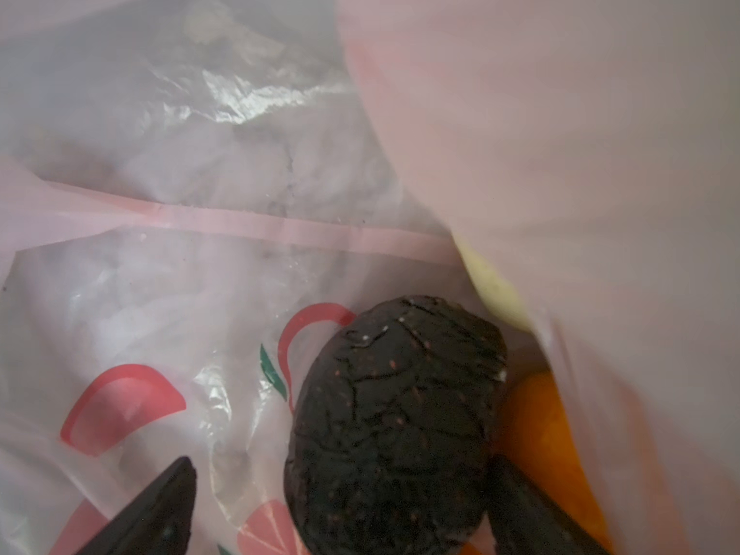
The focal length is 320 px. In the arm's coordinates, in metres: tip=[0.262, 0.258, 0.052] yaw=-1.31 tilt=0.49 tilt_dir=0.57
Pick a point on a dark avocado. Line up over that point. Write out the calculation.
Dark avocado: at (391, 427)
Going straight down, the gripper lands at: (337, 472)
Gap right in the image ≈ 0.015 m
Gap up in the image ≈ 0.019 m
Image right, in the arm's axes = (cos(yaw), sin(yaw)) = (cos(-1.31), sin(-1.31)) = (0.258, -0.966)
Image up, in the arm's axes = (-sin(yaw), cos(yaw)) = (0.966, 0.258)
Move = gap right × image right + gap up × image up = 0.015 × (0.258, -0.966) + 0.019 × (0.966, 0.258) = (0.022, -0.010) m
Goal = tip + move = (0.262, 0.258) + (0.022, -0.010) = (0.284, 0.248) m
Distance to move = √(0.022² + (-0.010)²) = 0.024 m
Already lined up (within 0.02 m)? 0.024 ≥ 0.02, so no
